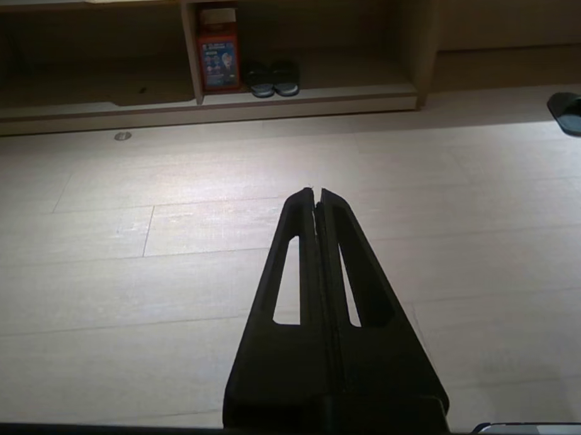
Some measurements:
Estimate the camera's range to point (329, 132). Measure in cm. 143.2 centimetres.
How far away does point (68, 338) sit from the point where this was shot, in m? 0.846 metres.
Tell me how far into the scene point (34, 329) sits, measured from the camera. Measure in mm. 859 millimetres.
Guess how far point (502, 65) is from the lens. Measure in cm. 180.9 centimetres.
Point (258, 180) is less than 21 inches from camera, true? No.
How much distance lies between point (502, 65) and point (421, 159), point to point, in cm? 86.7 centimetres.
